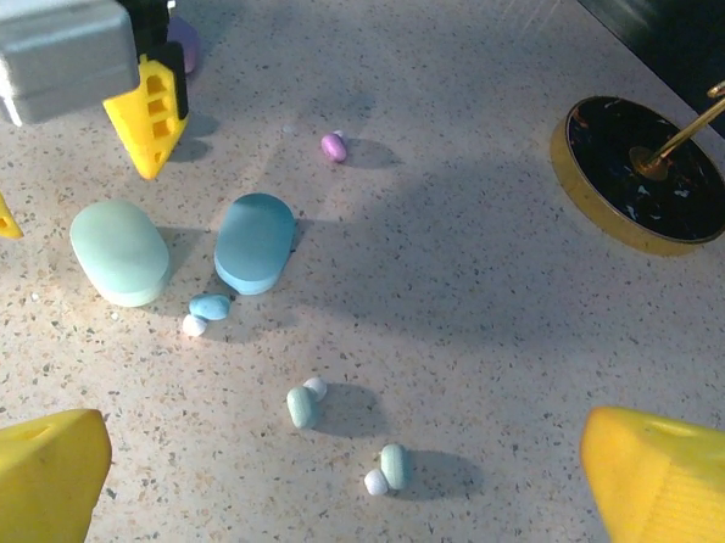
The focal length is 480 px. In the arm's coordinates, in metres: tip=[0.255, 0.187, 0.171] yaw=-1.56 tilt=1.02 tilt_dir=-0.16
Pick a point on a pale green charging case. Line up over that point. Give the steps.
Pale green charging case: at (120, 251)
Spot straight below the gripper: (257, 495)
Error right in the image ≈ -0.082 m
Error up in the image ≈ 0.110 m
Image right, in the arm's axes = (cos(yaw), sin(yaw)) = (cos(-1.56), sin(-1.56)) = (0.011, -1.000)
Image up, in the arm's axes = (-sin(yaw), cos(yaw)) = (1.000, 0.011)
Move = error right · image right + error up · image up = -0.082 · (0.011, -1.000) + 0.110 · (1.000, 0.011) = (0.109, 0.083) m
Goal = tip + move = (0.255, 0.187) + (0.109, 0.083) = (0.364, 0.270) m
Distance to move = √(0.109² + 0.083²) = 0.137 m
Lined up to begin with (within 0.02 m)? 0.137 ≥ 0.02, so no
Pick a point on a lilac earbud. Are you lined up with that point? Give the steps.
Lilac earbud: at (335, 146)
Spot straight below the gripper: (257, 495)
Error right in the image ≈ 0.035 m
Error up in the image ≈ 0.216 m
Image right, in the arm's axes = (cos(yaw), sin(yaw)) = (cos(-1.56), sin(-1.56)) = (0.011, -1.000)
Image up, in the arm's axes = (-sin(yaw), cos(yaw)) = (1.000, 0.011)
Move = error right · image right + error up · image up = 0.035 · (0.011, -1.000) + 0.216 · (1.000, 0.011) = (0.216, -0.033) m
Goal = tip + move = (0.255, 0.187) + (0.216, -0.033) = (0.471, 0.154) m
Distance to move = √(0.216² + (-0.033)²) = 0.219 m
Lined up (within 0.02 m)? 0.219 ≥ 0.02, so no
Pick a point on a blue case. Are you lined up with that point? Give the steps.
Blue case: at (254, 242)
Spot straight below the gripper: (257, 495)
Error right in the image ≈ -0.015 m
Error up in the image ≈ 0.123 m
Image right, in the arm's axes = (cos(yaw), sin(yaw)) = (cos(-1.56), sin(-1.56)) = (0.011, -1.000)
Image up, in the arm's axes = (-sin(yaw), cos(yaw)) = (1.000, 0.011)
Move = error right · image right + error up · image up = -0.015 · (0.011, -1.000) + 0.123 · (1.000, 0.011) = (0.123, 0.016) m
Goal = tip + move = (0.255, 0.187) + (0.123, 0.016) = (0.378, 0.203) m
Distance to move = √(0.123² + 0.016²) = 0.124 m
Lined up (within 0.02 m)? 0.124 ≥ 0.02, so no
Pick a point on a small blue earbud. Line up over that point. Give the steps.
Small blue earbud: at (207, 308)
Spot straight below the gripper: (257, 495)
Error right in the image ≈ -0.035 m
Error up in the image ≈ 0.087 m
Image right, in the arm's axes = (cos(yaw), sin(yaw)) = (cos(-1.56), sin(-1.56)) = (0.011, -1.000)
Image up, in the arm's axes = (-sin(yaw), cos(yaw)) = (1.000, 0.011)
Move = error right · image right + error up · image up = -0.035 · (0.011, -1.000) + 0.087 · (1.000, 0.011) = (0.087, 0.036) m
Goal = tip + move = (0.255, 0.187) + (0.087, 0.036) = (0.342, 0.223) m
Distance to move = √(0.087² + 0.036²) = 0.094 m
Lined up to begin with (within 0.02 m)? 0.094 ≥ 0.02, so no
